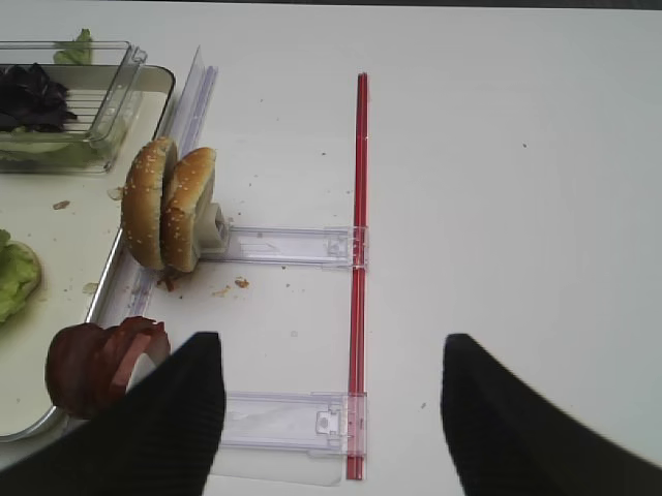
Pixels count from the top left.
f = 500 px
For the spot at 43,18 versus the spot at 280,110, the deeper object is the spot at 43,18.
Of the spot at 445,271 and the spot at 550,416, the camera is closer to the spot at 550,416.
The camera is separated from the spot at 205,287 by 38.7 centimeters.
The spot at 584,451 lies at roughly 7.2 centimeters from the camera.
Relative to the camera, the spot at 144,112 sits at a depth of 50.8 centimeters.
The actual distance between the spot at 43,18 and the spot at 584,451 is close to 71.9 centimeters.
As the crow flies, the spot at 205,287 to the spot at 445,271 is 18.6 centimeters.
